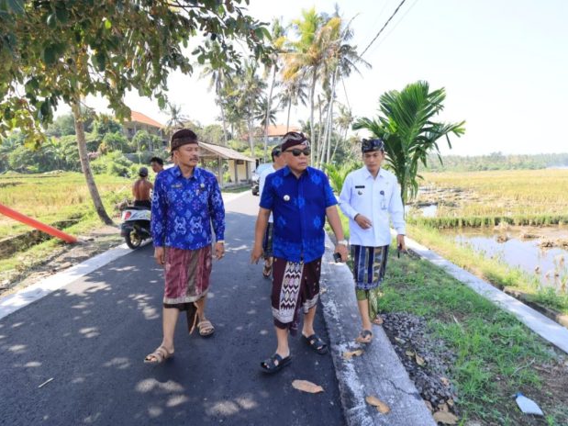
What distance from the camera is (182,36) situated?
3.84 meters

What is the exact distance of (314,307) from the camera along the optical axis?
112 inches

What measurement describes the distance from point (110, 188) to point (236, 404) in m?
18.7

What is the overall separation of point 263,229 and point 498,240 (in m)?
11.4

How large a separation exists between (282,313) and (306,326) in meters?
0.50

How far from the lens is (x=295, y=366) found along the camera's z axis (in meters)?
2.62

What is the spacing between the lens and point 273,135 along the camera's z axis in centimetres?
6063

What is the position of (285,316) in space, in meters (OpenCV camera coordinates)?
(0.02, 0.84, 2.59)

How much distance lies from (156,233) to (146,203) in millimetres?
4185

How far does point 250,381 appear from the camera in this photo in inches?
95.7

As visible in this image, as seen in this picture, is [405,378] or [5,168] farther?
[5,168]

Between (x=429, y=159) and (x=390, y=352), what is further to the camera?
(x=429, y=159)

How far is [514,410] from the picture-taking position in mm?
2101

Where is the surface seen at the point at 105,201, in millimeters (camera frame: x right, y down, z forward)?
(-6846, -440, 12405)

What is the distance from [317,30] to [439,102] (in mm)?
16276

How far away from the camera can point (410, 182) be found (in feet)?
17.6

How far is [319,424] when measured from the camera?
6.64ft

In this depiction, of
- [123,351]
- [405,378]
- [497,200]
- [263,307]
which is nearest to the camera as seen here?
[405,378]

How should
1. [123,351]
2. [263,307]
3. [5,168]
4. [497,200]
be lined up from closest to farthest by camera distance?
[123,351] → [263,307] → [497,200] → [5,168]

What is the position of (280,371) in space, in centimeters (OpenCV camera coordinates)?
(-3, 127, 256)

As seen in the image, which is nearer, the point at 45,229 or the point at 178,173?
the point at 178,173

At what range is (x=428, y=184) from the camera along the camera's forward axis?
3479 centimetres

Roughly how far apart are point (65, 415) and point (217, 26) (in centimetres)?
374
